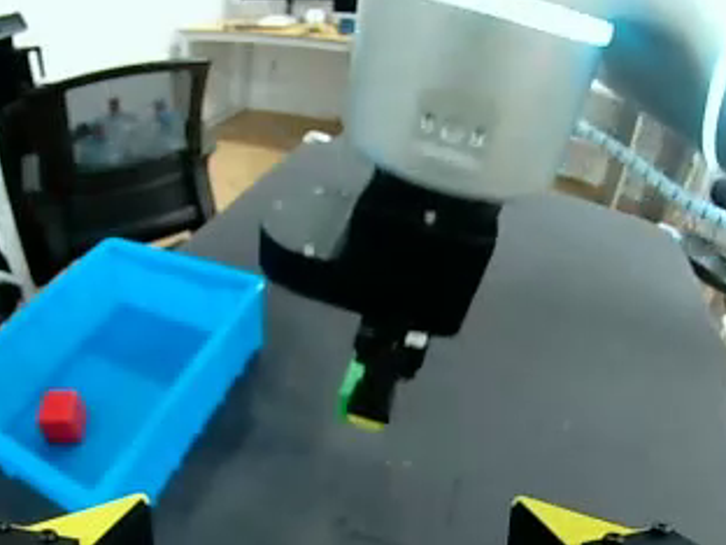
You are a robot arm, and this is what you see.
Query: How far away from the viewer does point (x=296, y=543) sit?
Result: Approx. 27.8cm
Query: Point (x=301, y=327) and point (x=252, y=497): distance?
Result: Approx. 18.4cm
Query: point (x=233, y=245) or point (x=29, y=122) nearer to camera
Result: Point (x=233, y=245)
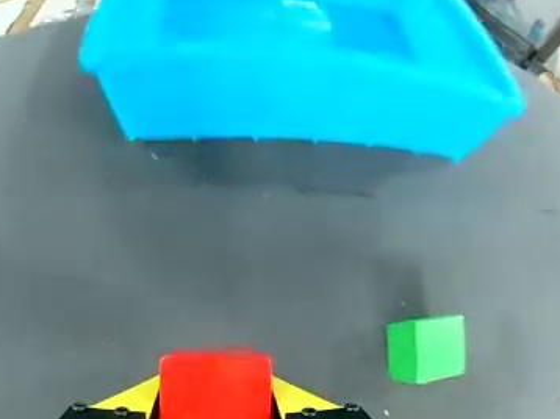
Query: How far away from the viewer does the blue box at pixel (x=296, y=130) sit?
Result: Approx. 18.1cm
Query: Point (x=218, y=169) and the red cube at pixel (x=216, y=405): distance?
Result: Approx. 12.3cm
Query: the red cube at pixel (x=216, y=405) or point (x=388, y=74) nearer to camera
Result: The red cube at pixel (x=216, y=405)
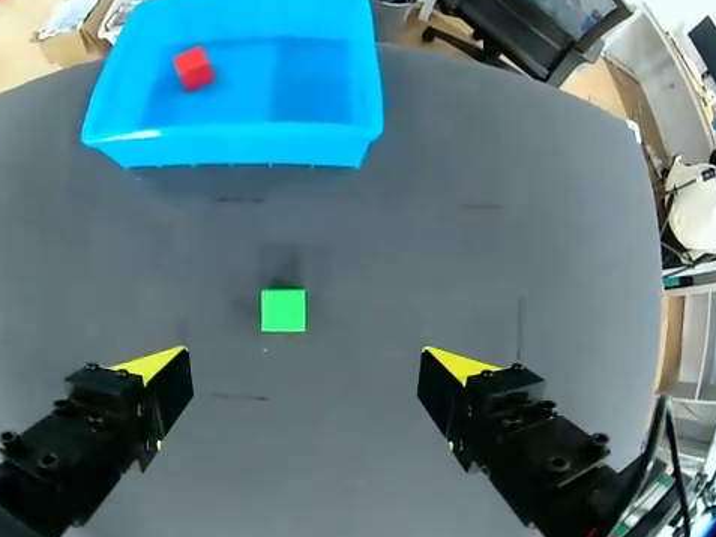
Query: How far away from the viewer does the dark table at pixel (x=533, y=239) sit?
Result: Approx. 28.3cm
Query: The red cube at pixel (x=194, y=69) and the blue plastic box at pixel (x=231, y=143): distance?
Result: Approx. 10.2cm
